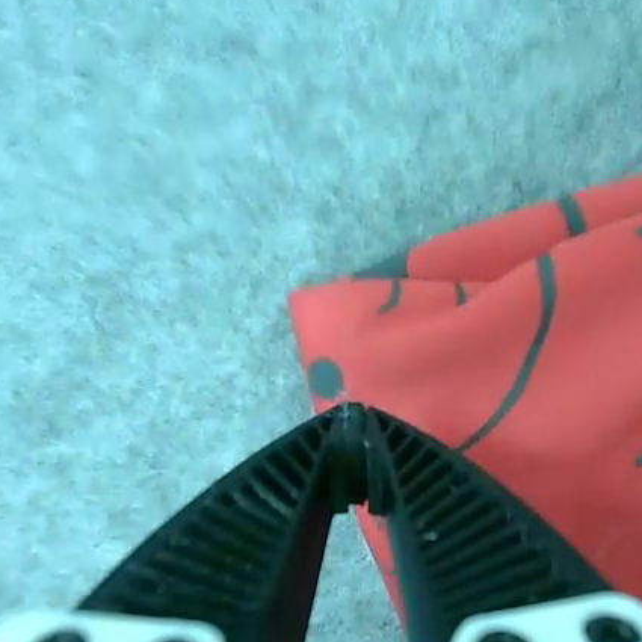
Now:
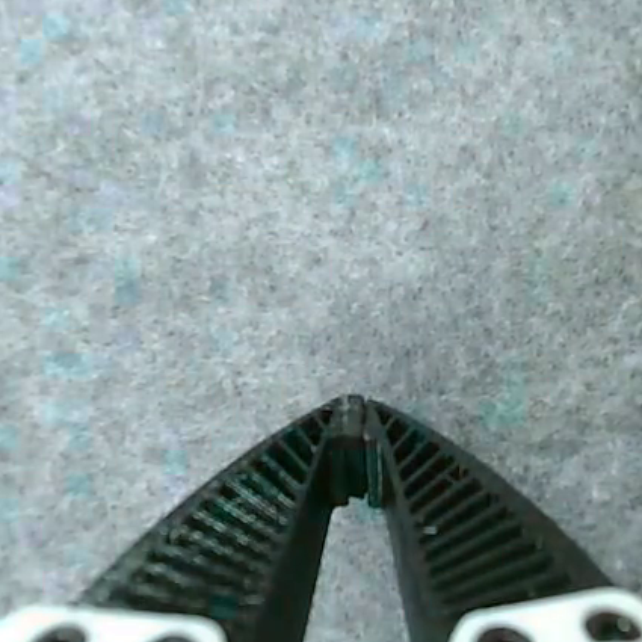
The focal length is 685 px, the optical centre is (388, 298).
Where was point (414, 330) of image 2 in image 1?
hidden
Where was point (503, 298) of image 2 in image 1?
hidden
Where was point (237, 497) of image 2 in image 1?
on the gripper
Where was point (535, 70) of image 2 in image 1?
[176, 370]
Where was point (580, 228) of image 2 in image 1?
hidden
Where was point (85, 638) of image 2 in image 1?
on the gripper
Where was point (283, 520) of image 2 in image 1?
on the gripper
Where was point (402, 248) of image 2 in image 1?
[96, 541]
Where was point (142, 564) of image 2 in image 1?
on the gripper
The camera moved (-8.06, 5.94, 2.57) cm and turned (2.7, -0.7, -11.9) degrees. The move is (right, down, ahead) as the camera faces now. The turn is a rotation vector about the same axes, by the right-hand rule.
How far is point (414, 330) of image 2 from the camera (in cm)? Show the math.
Match in image 1: hidden, so can't triangulate
Depth ~ 13.4 cm
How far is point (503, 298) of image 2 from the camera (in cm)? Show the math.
Match in image 1: hidden, so can't triangulate
Depth ~ 13.5 cm
